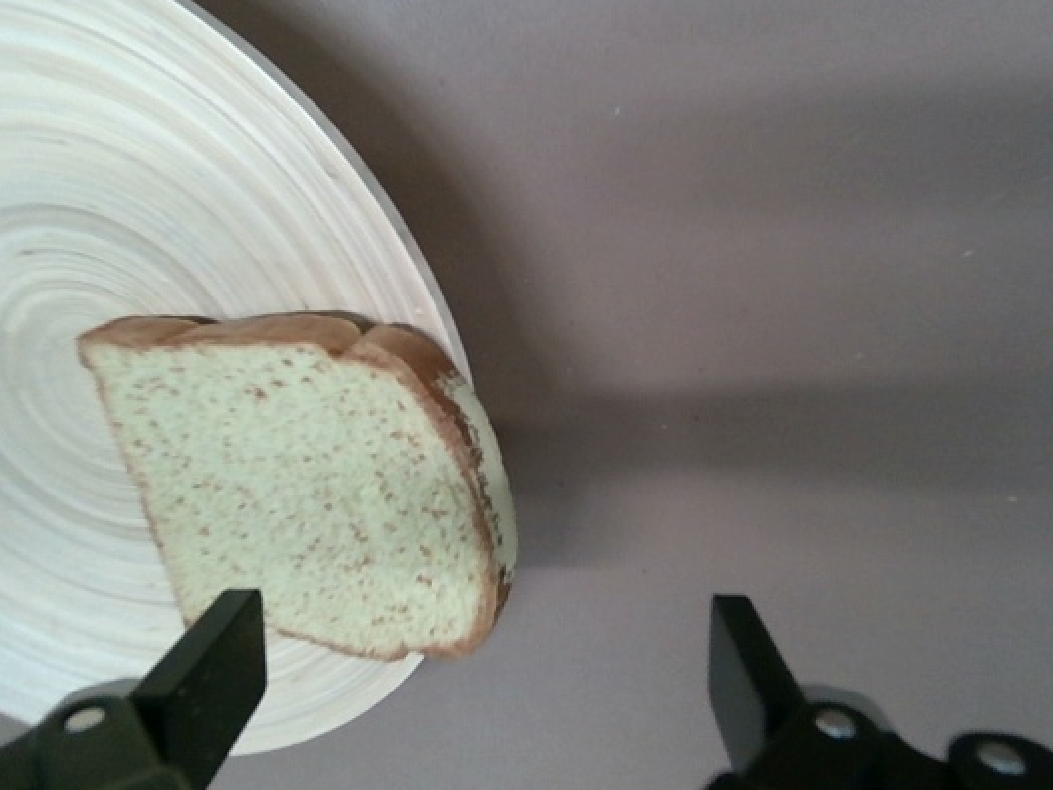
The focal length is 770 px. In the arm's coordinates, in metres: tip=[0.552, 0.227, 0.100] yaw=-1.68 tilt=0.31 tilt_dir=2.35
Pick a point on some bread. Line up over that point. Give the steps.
Bread: pixel (311, 456)
Where the gripper would land: (568, 405)
Gap right in the picture ≈ -0.069 m
Gap up in the picture ≈ 0.000 m
Picture right, in the arm's axes = (cos(yaw), sin(yaw)) = (cos(-1.68), sin(-1.68)) = (-0.109, -0.994)
Picture up, in the arm's axes = (-sin(yaw), cos(yaw)) = (0.994, -0.109)
Move = gap right × picture right + gap up × picture up = -0.069 × (-0.109, -0.994) + 0.000 × (0.994, -0.109) = (0.008, 0.069) m
New position = tip + move = (0.552, 0.227) + (0.008, 0.069) = (0.560, 0.296) m
Distance to move = √(0.008² + 0.069²) = 0.069 m
Lined up already (within 0.02 m)? 0.069 ≥ 0.02, so no
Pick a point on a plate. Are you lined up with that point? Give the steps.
Plate: pixel (112, 160)
Where the gripper would land: (568, 405)
Gap right in the picture ≈ -0.143 m
Gap up in the picture ≈ 0.082 m
Picture right, in the arm's axes = (cos(yaw), sin(yaw)) = (cos(-1.68), sin(-1.68)) = (-0.109, -0.994)
Picture up, in the arm's axes = (-sin(yaw), cos(yaw)) = (0.994, -0.109)
Move = gap right × picture right + gap up × picture up = -0.143 × (-0.109, -0.994) + 0.082 × (0.994, -0.109) = (0.097, 0.133) m
New position = tip + move = (0.552, 0.227) + (0.097, 0.133) = (0.649, 0.360) m
Distance to move = √(0.097² + 0.133²) = 0.165 m
Lined up (within 0.02 m)? 0.165 ≥ 0.02, so no
